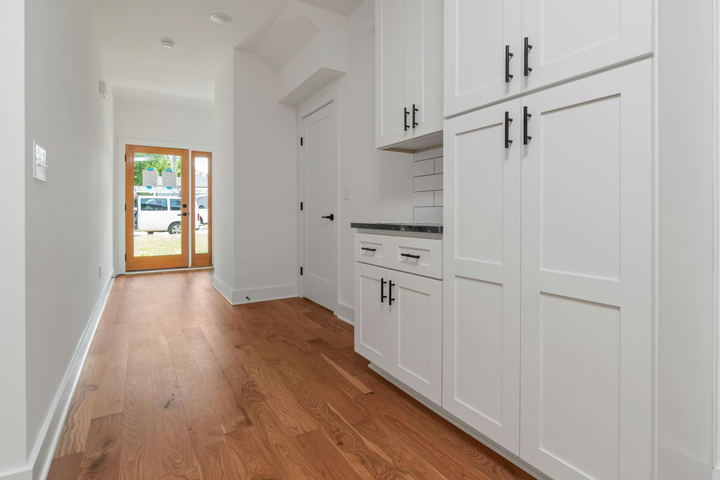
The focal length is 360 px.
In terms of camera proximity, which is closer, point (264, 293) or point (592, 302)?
point (592, 302)

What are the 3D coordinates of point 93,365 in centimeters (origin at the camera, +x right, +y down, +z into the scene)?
(-170, 80, 230)

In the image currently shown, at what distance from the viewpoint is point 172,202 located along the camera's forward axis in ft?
20.5

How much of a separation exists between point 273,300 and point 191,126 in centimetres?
405

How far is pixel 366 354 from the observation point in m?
2.14

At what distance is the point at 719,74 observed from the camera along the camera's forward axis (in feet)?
3.64

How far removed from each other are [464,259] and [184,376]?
178 centimetres

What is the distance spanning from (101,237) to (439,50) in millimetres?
3943

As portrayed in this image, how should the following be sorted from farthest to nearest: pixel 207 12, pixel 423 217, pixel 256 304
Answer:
pixel 256 304 → pixel 207 12 → pixel 423 217

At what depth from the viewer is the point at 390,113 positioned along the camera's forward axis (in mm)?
2119

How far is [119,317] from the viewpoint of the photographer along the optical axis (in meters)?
3.40

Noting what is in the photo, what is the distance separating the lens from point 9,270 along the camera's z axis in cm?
113

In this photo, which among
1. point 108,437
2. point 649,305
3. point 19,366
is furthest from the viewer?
point 108,437

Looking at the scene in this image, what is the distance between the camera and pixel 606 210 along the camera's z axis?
3.39 feet

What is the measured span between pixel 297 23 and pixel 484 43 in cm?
249

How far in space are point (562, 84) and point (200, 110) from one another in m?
6.59

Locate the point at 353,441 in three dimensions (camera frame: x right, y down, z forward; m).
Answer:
(-0.03, 0.85, 1.51)

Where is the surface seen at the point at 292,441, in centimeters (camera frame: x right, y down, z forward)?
(-28, 85, 151)

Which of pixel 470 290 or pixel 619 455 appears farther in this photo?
pixel 470 290

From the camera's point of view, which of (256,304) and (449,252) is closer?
(449,252)

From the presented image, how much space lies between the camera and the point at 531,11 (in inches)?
48.0

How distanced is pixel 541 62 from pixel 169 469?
197cm

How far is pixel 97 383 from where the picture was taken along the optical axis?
2.06 meters
